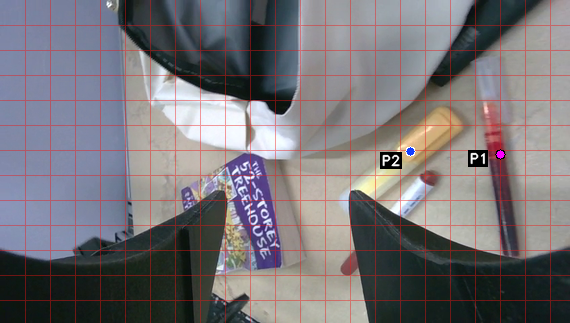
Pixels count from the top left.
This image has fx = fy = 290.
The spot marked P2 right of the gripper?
yes
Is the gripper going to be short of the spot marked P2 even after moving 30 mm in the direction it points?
yes
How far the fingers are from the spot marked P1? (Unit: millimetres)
143 mm
